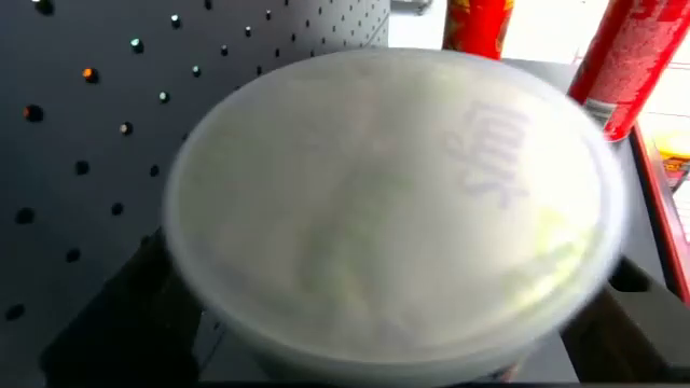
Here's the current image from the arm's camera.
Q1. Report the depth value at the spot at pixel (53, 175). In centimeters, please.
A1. Roughly 13.8 cm.

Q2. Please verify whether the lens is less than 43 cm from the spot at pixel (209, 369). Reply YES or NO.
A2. YES

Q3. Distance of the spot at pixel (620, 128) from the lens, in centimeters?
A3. Close to 33.0 cm.

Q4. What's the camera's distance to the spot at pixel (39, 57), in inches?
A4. Depth: 5.1 in.

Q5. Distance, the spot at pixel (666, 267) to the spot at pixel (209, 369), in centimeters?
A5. I get 32.4 cm.

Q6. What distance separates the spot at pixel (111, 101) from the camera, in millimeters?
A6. It's roughly 154 mm from the lens.

